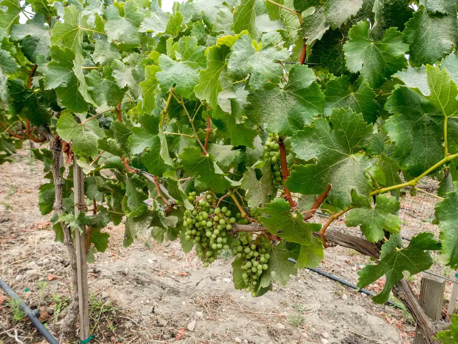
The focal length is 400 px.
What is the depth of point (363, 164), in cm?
48.2
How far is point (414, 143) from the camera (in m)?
0.48
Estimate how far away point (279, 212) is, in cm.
52.3
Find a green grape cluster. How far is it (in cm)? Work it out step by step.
Pixel: (207, 228)
Edge pixels: (195, 192), (213, 261)
Apparent size = sqrt((213 - 195)^2 + (261 - 192)^2) = 71 px
Physical size ≈ 12.4 cm
Depth = focal length * physical size / apparent size = 400 * 12.4 / 71 = 69.9 cm
